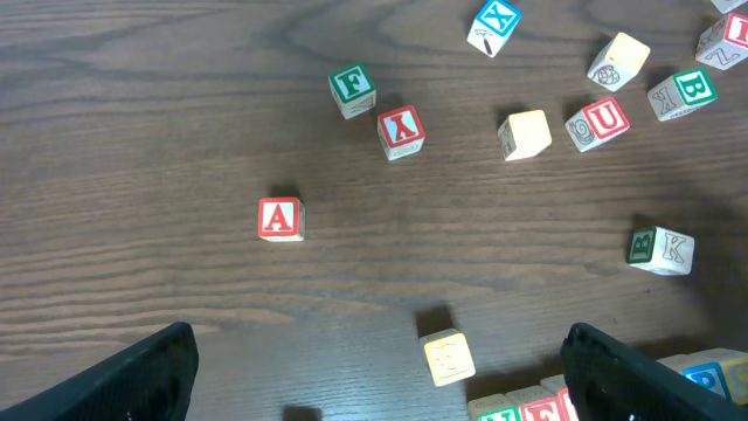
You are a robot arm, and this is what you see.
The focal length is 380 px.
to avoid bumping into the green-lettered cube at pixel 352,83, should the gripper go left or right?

right

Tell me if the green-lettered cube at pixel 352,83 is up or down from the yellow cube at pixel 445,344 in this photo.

up

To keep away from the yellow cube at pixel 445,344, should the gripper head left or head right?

left

